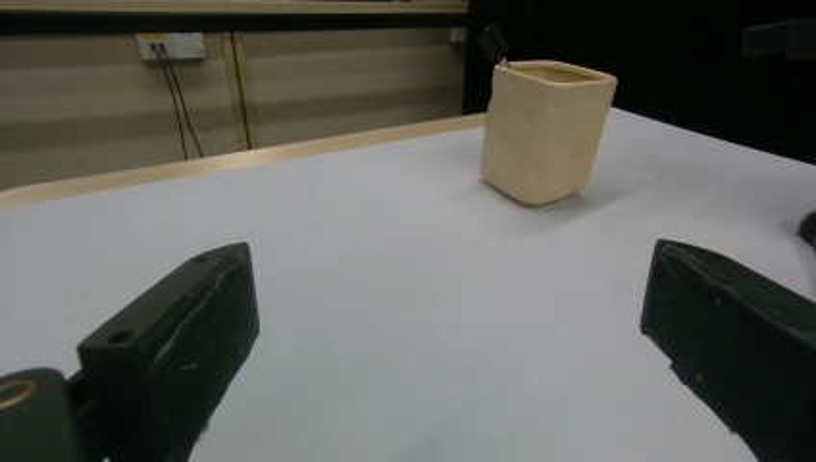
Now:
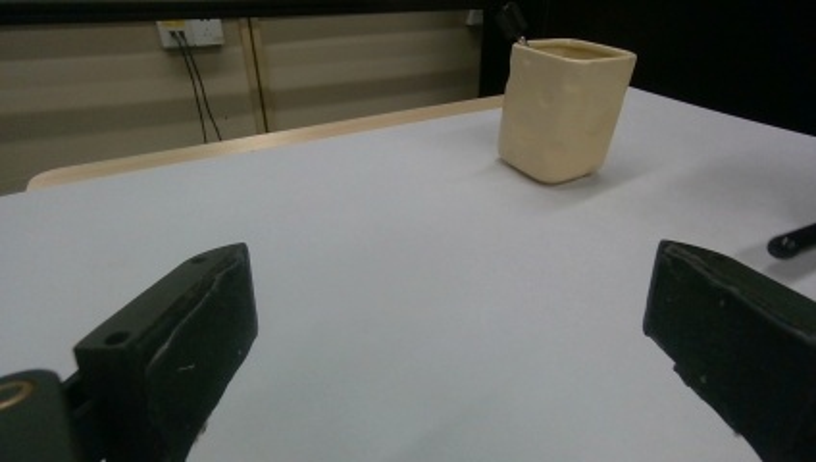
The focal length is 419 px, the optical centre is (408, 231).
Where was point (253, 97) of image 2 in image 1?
[235, 110]
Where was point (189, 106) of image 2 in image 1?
[169, 119]
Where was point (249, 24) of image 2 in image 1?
[231, 37]
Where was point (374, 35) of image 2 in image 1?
[358, 51]
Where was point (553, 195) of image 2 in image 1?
[536, 217]
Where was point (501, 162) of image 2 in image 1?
[484, 183]
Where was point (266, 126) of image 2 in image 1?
[248, 141]
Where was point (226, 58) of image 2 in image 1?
[207, 71]
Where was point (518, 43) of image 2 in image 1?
[500, 64]
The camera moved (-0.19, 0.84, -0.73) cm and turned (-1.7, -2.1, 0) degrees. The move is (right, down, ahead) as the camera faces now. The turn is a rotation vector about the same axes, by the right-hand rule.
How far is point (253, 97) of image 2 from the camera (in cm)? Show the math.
Same point in image 1: (235, 110)
Lens distortion: small
With the camera's turn undone = (235, 110) rotated by (1.7, 2.1, 0) degrees = (251, 98)
Disparity in x = 251 - 253 = -2 px, too small to triangulate
Depth: about 142.6 cm
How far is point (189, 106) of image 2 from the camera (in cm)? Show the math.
Same point in image 1: (169, 119)
Lens distortion: small
With the camera's turn undone = (169, 119) rotated by (1.7, 2.1, 0) degrees = (187, 108)
Disparity in x = 187 - 189 = -2 px, too small to triangulate
Depth: about 132.9 cm
